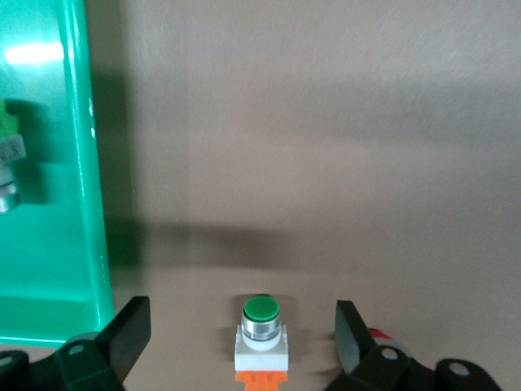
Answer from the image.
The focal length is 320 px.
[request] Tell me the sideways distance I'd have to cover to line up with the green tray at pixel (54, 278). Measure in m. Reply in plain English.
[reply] Lining my fingers up with the green tray at pixel (54, 278) takes a sideways move of 0.14m left.
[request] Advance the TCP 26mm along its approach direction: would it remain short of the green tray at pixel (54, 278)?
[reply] yes
